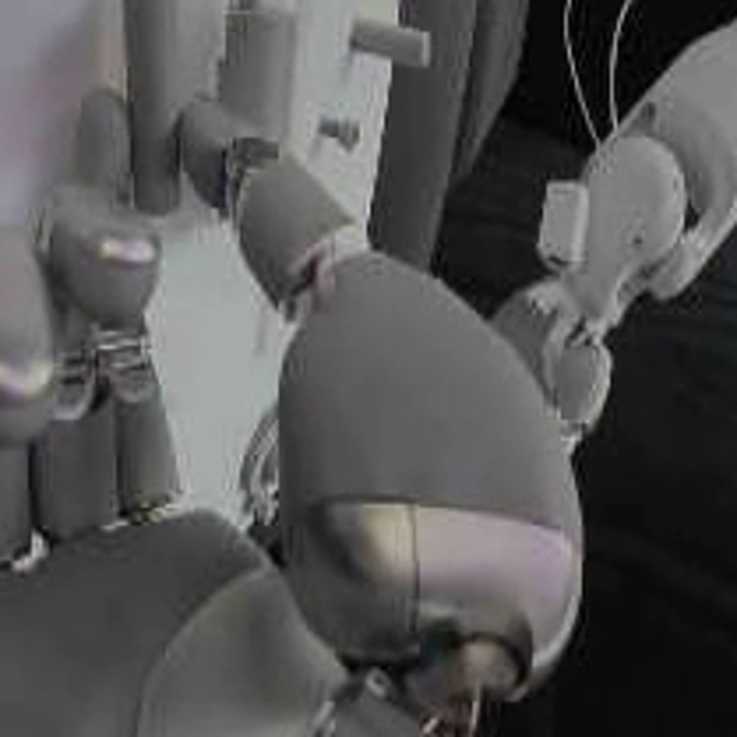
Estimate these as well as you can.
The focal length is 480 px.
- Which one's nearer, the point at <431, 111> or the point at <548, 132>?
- Closer: the point at <431, 111>
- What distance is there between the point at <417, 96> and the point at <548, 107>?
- Around 341.1 cm, point to point.
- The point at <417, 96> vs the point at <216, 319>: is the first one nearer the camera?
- no
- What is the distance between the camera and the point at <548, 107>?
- I'd estimate 329.9 cm.
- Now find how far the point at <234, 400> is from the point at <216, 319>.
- Somewhere around 5.8 cm.
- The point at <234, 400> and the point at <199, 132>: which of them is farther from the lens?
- The more distant is the point at <234, 400>.
